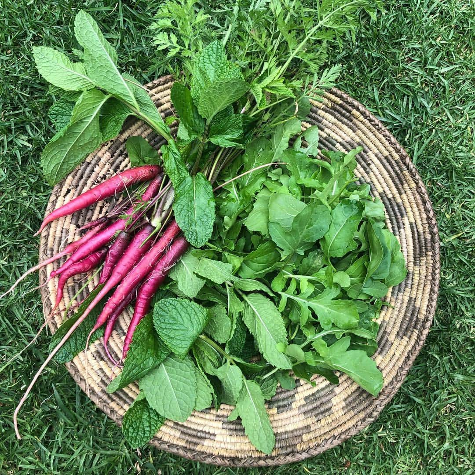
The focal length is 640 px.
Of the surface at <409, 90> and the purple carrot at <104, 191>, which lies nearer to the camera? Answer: The purple carrot at <104, 191>
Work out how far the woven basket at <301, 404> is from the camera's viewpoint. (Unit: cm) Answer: 62.5 centimeters
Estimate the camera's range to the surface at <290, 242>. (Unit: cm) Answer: 57.8 centimeters
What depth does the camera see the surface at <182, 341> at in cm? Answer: 57.0 centimeters
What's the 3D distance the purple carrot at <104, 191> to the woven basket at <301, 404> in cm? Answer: 27.9 centimeters
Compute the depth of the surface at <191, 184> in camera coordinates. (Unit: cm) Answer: 56.3 centimeters
